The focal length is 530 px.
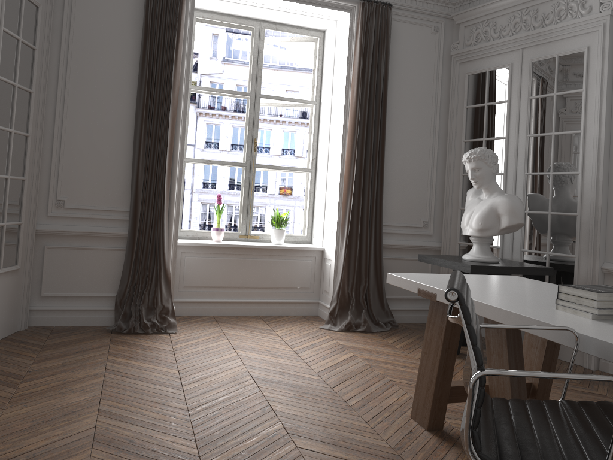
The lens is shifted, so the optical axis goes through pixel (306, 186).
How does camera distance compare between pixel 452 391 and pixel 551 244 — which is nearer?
pixel 452 391

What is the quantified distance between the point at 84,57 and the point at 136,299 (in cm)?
205

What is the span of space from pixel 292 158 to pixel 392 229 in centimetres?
356

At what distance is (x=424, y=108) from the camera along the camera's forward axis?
17.7 ft

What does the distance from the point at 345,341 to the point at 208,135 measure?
474cm

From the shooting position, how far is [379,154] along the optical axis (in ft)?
16.8

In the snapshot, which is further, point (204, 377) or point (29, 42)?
point (29, 42)

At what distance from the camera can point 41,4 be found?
4073 mm

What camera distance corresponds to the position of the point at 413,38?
536 centimetres

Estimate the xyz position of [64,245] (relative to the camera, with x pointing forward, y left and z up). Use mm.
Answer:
(4343, 1988, -483)

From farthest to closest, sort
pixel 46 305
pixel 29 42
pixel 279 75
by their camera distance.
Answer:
1. pixel 279 75
2. pixel 46 305
3. pixel 29 42

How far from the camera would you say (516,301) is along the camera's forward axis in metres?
2.30

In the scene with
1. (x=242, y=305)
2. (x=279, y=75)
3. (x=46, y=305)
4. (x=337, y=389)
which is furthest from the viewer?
(x=279, y=75)

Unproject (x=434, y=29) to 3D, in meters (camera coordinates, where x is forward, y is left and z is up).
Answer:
(5.43, -1.31, 1.62)

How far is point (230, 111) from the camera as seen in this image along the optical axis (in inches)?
329

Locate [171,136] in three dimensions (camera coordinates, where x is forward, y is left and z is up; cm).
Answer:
(449, 115, 43)

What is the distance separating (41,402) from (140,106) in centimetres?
247

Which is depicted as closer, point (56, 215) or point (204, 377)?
point (204, 377)

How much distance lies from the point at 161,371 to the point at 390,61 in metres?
3.55

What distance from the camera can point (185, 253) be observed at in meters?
4.99

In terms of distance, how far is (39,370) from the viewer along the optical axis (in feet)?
10.6

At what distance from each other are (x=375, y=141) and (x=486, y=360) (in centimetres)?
216

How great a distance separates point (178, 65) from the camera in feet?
14.9
